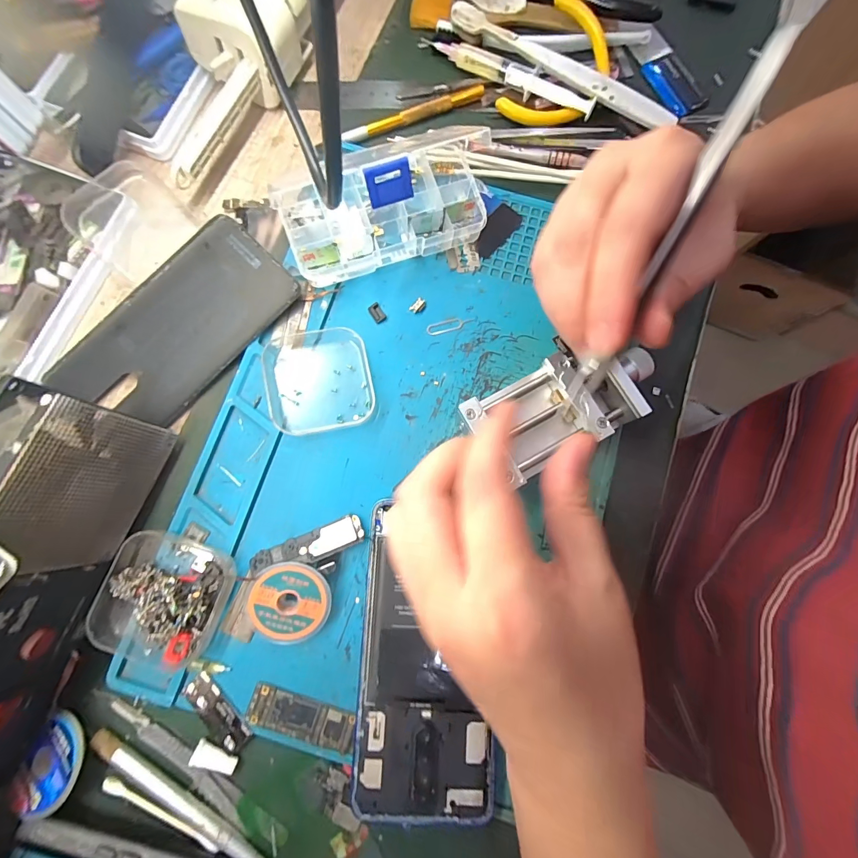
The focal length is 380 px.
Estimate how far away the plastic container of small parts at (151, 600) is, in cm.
21.0
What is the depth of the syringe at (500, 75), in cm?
28.8
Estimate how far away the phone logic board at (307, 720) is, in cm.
20.9
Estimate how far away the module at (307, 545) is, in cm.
22.5
